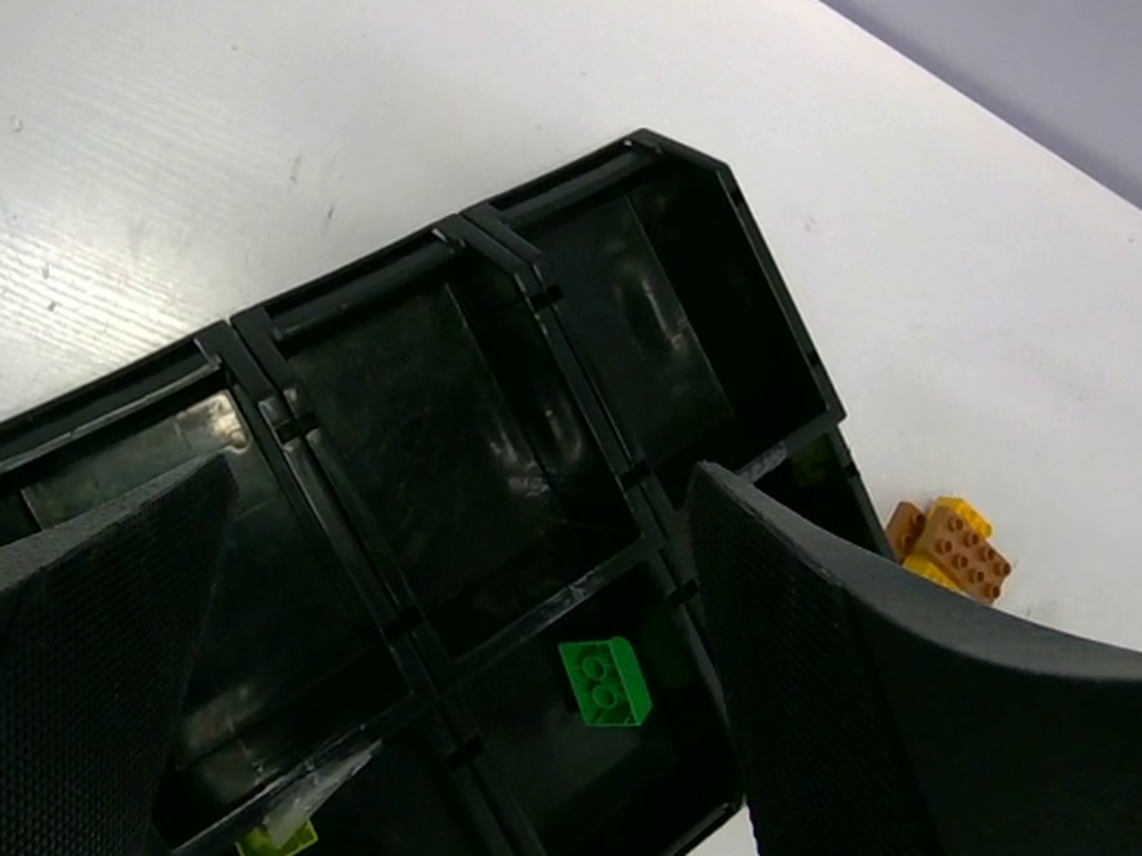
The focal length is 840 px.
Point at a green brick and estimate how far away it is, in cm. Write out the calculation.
Position in the image: (605, 679)
Endpoints: (594, 641), (622, 727)
Span in pixels = √((622 - 594)² + (727 - 641)²) = 90 px
True span ≈ 4.7 cm
Depth = focal length · true span / span in pixels = 840 · 4.7 / 90 = 43.9 cm
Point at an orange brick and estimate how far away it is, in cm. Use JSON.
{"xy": [955, 547], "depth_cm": 50.3}
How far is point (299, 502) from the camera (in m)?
0.330
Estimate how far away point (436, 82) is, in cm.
44.2
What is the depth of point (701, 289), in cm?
45.9
